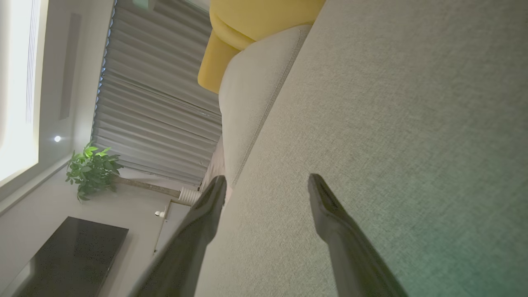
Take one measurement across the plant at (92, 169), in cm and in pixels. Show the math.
True size ~ 74.2 cm
Endpoints: (66, 178), (116, 162)
Size in the image = sqrt((116 - 66)**2 + (178 - 162)**2) = 52 px
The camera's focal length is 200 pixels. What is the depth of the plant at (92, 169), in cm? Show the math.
Depth = focal length * true size / size in the image = 200 * 74.2 / 52 = 285.4 cm
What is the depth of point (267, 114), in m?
0.578
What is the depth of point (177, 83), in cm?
331.5
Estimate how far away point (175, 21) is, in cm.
293.3
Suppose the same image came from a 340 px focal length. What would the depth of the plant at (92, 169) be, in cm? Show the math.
Depth = focal length * true size / size in the image = 340 * 74.2 / 52 = 485.2 cm
